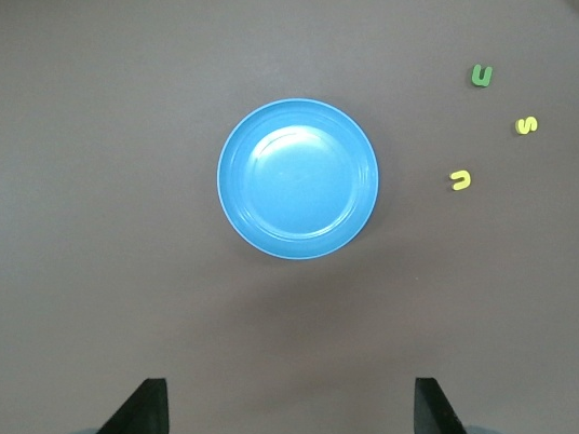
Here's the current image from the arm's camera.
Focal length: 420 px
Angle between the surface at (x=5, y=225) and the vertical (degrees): 90
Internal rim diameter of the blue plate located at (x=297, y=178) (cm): 19
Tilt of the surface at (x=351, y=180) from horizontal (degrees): 8
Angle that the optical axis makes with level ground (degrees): 80
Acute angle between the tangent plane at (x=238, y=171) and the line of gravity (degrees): 73
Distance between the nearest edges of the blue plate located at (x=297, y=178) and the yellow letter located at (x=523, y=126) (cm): 19
